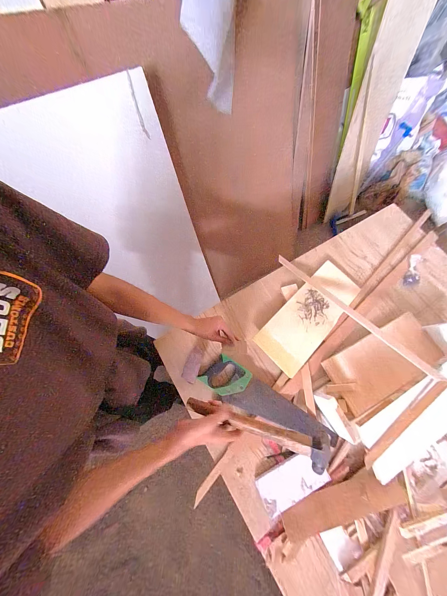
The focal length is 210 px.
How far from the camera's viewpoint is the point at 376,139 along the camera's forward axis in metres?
1.351

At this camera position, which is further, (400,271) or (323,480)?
(400,271)

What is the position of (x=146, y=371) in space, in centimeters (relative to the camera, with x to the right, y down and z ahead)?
(-21.0, 20.0, 56.1)

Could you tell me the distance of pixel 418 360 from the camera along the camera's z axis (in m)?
0.574

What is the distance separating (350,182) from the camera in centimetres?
149.9

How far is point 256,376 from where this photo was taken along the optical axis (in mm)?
675

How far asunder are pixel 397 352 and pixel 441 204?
1674 millimetres

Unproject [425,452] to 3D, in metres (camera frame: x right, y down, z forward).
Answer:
(0.582, 0.446, 0.591)

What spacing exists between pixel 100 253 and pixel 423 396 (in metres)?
0.813

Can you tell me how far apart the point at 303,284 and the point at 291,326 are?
6.52 inches

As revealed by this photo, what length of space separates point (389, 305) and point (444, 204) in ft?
4.782

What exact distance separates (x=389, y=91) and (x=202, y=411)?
6.123ft

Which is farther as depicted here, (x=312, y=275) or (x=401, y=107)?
(x=401, y=107)

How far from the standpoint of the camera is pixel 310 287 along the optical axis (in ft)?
2.442

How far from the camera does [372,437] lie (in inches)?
21.02

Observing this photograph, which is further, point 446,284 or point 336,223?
point 336,223

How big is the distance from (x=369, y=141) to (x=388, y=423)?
171.2 centimetres

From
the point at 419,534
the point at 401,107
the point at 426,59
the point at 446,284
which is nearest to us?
the point at 419,534

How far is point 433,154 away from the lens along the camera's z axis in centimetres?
150.3

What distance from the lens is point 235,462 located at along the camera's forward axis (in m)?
0.600

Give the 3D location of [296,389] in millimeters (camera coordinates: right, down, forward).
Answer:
(237, 297, 667)

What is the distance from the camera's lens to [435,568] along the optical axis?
1.612ft

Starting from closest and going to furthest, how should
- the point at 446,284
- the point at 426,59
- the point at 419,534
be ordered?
the point at 419,534 < the point at 446,284 < the point at 426,59
